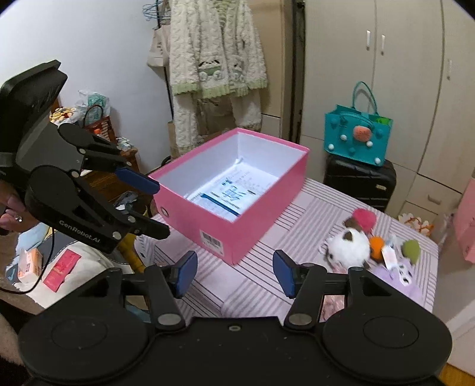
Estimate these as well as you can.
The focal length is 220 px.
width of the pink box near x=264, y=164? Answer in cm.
22.4
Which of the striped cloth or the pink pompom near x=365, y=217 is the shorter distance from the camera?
striped cloth
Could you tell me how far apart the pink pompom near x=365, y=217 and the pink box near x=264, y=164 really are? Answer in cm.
27.9
